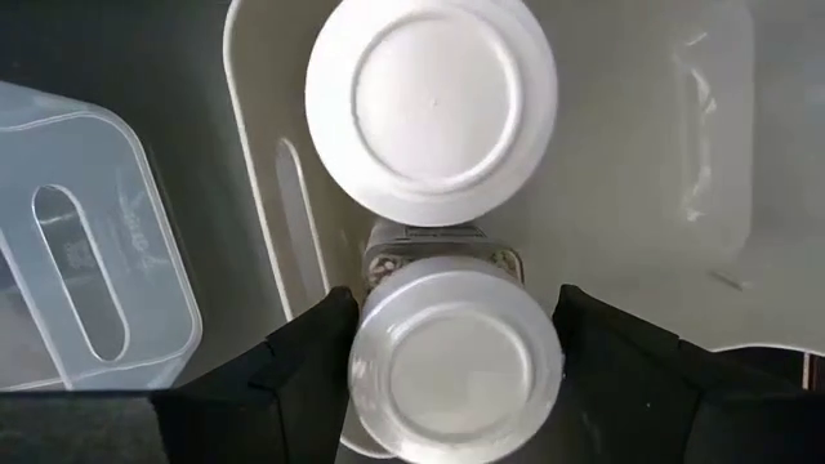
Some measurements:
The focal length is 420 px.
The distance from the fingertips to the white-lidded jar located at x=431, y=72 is 0.062 meters.
